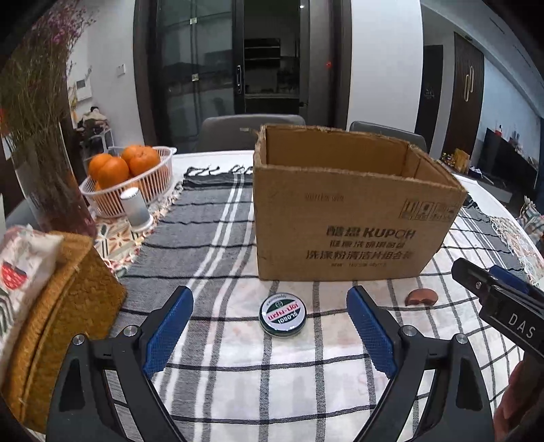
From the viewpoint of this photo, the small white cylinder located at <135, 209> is 0.308 m away.
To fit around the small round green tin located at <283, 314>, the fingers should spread 0.049 m.
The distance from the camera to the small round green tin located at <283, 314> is 0.199 m.
